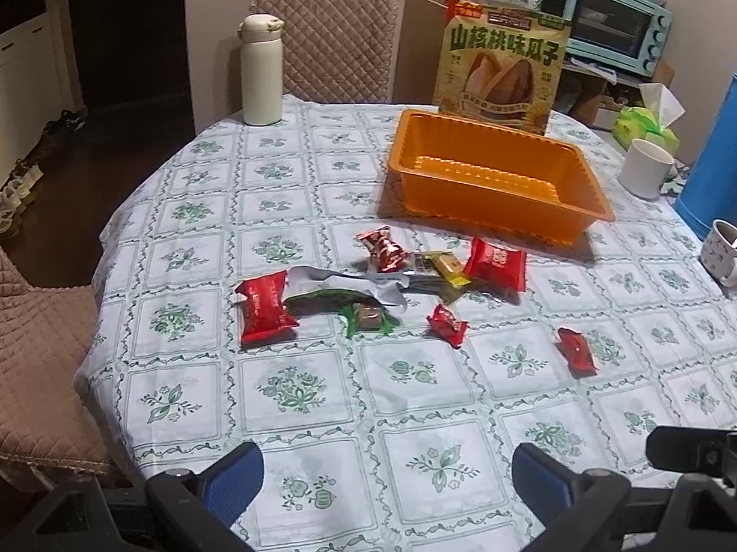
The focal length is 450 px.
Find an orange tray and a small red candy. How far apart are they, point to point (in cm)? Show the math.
Orange tray: at (458, 156), depth ~ 63.1 cm
Small red candy: at (495, 264), depth ~ 43.1 cm
Gap in the image plane ~ 20.2 cm
Depth gap = 63.1 - 43.1 = 20.0 cm
Distance = sqrt(gap in the image plane**2 + depth gap**2) = sqrt(20.2**2 + 20.0**2) = 28.4 cm
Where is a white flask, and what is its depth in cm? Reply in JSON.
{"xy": [261, 53], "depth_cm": 56.8}
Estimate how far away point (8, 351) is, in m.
0.694
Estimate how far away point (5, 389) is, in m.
0.642
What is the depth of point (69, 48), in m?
1.957
